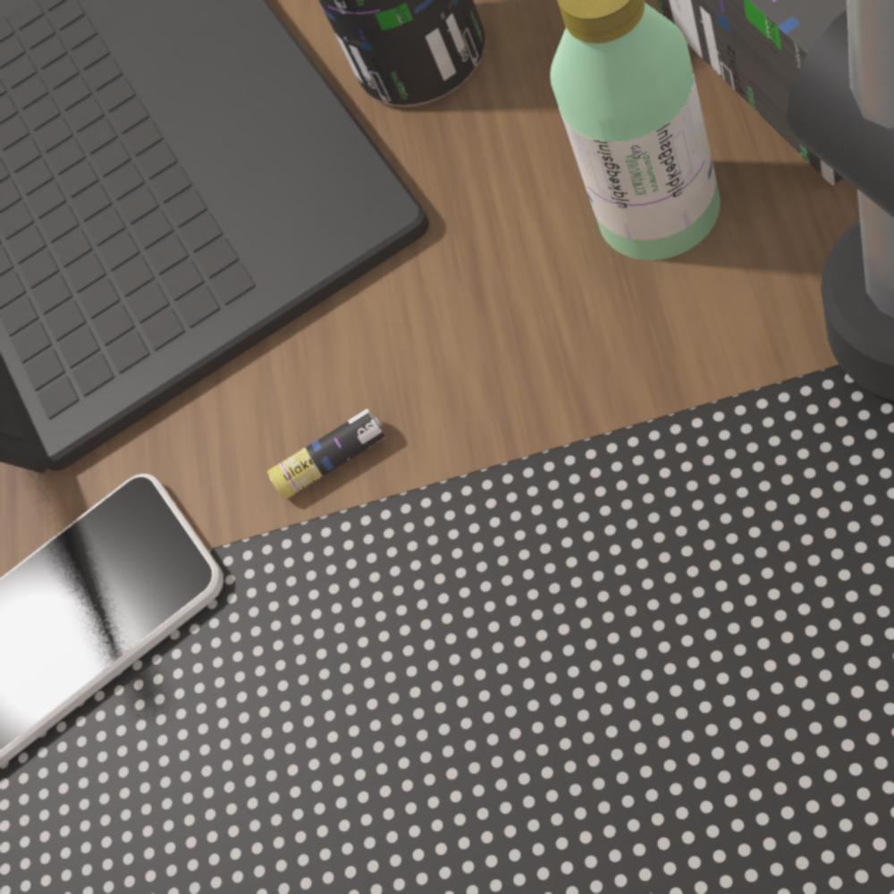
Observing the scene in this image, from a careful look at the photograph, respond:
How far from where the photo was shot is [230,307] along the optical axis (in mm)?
680

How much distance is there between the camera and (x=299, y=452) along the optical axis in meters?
0.630

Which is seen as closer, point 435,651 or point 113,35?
point 435,651

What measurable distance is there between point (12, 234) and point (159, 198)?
79mm

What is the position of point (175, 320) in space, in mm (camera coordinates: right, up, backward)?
(-124, 58, -684)

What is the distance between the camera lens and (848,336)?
1.838 feet

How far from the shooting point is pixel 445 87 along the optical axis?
0.710 meters

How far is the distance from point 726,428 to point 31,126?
15.89 inches

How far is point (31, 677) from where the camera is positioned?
0.622 metres

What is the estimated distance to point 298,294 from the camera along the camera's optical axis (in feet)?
2.206

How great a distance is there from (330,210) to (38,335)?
15.0 centimetres

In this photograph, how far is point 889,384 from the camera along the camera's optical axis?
0.565 metres

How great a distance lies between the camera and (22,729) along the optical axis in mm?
611

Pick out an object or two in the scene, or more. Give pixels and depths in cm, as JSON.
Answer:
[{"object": "battery", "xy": [326, 454], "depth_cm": 62.6}]

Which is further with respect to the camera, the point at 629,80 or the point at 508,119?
the point at 508,119

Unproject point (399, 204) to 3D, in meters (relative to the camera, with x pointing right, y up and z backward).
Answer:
(-0.022, 0.110, -0.680)

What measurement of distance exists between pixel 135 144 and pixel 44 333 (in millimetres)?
111

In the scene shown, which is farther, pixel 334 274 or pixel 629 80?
pixel 334 274
